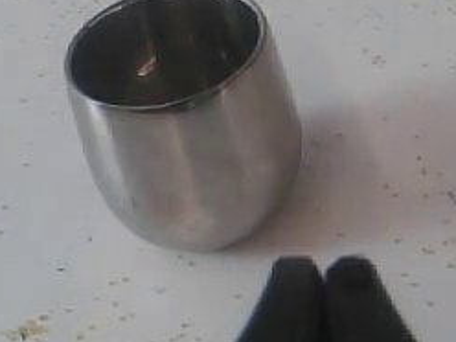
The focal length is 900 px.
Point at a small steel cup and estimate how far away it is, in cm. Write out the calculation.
Position in the image: (188, 124)
Edges: (84, 152), (288, 84)
Span in the image = sqrt((288 - 84)**2 + (152 - 84)**2) = 215 px
Physical span ~ 6.9 cm
Depth = focal length * physical span / span in the image = 900 * 6.9 / 215 = 28.9 cm
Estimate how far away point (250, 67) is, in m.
0.276
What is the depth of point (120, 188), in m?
0.291
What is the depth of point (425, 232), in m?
0.313
